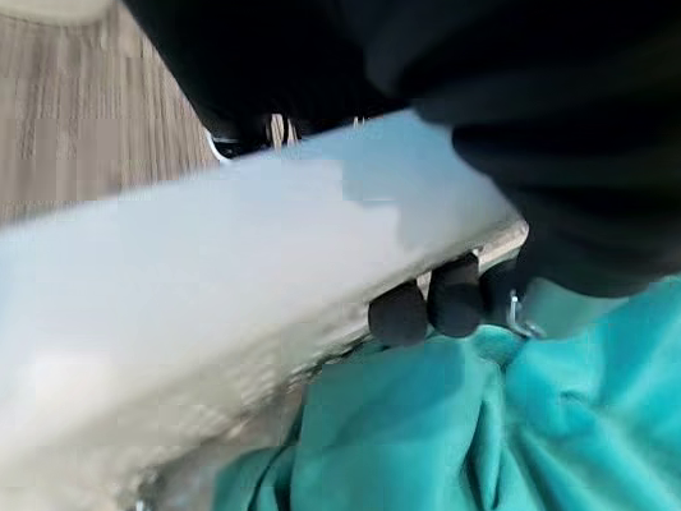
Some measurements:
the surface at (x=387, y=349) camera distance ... 160 mm
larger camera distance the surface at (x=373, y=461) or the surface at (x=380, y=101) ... the surface at (x=373, y=461)
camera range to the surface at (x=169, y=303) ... 56 mm
